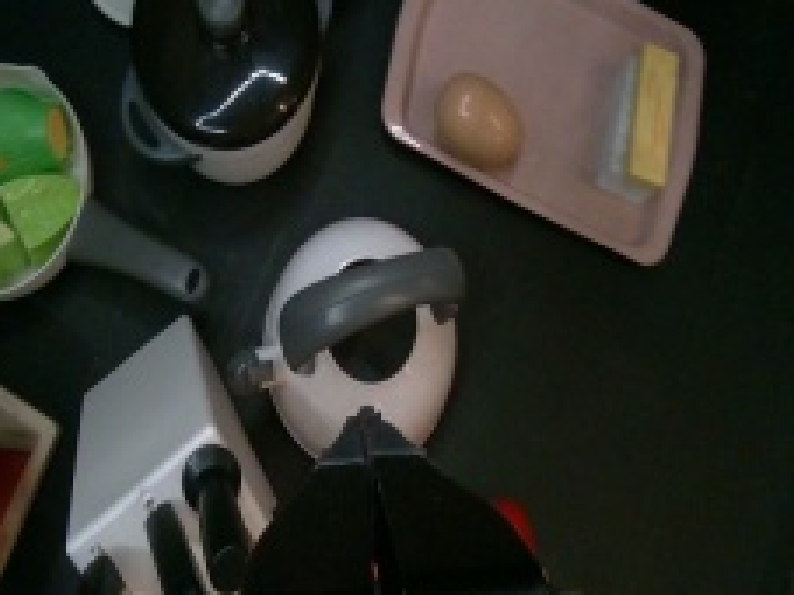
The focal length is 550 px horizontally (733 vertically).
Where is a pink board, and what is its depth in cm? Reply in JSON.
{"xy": [547, 50], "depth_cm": 41.1}
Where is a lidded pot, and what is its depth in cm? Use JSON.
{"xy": [232, 50], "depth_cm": 33.4}
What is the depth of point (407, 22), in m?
0.404
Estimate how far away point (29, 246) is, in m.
0.344
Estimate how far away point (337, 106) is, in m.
0.393
